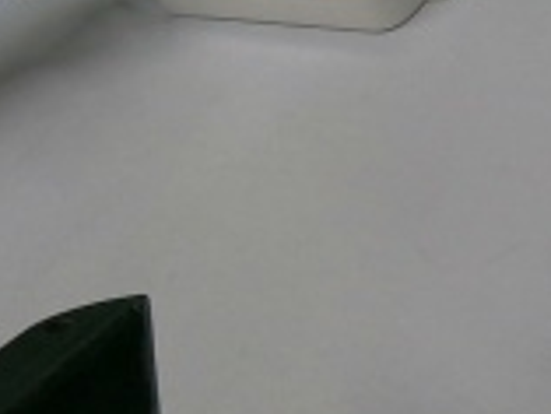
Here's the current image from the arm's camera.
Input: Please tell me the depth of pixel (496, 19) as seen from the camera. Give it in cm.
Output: 27.5 cm
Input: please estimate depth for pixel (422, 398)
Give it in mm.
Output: 185 mm
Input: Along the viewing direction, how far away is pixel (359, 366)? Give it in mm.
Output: 202 mm
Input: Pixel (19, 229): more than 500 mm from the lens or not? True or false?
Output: false
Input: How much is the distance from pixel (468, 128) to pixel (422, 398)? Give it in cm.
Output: 9.8 cm
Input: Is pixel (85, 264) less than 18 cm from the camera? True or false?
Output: false
